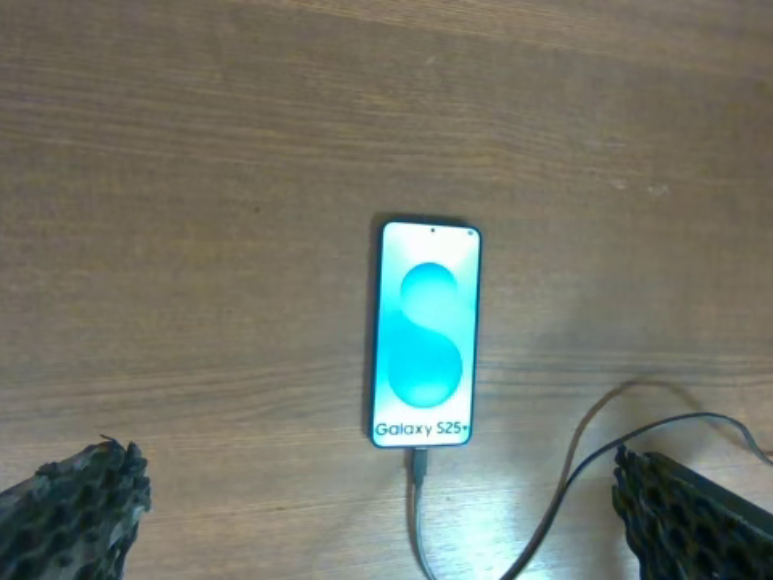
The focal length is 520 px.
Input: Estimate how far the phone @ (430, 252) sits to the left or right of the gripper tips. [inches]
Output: Right by 1.1 inches.
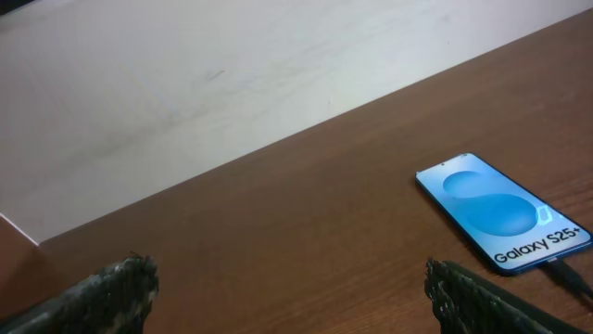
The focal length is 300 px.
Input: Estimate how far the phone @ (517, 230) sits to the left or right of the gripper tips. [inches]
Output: Right by 7.5 inches.
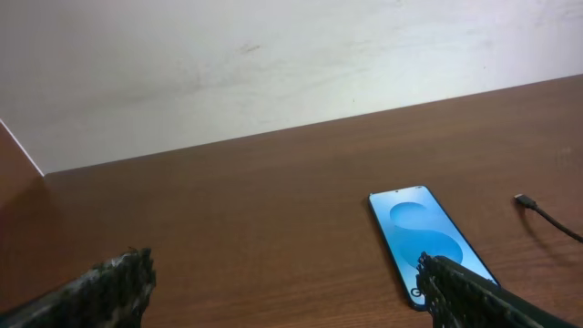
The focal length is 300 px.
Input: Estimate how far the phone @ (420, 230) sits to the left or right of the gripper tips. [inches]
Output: Right by 5.4 inches.
